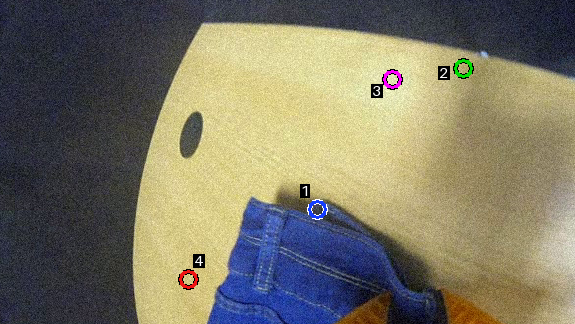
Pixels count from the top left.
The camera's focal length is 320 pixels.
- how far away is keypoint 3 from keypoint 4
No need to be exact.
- 0.30 m
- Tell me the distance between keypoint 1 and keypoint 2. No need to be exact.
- 0.13 m
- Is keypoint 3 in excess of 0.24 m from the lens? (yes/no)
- No
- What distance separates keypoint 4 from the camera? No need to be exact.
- 0.32 m
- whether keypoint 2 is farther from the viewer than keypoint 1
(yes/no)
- No
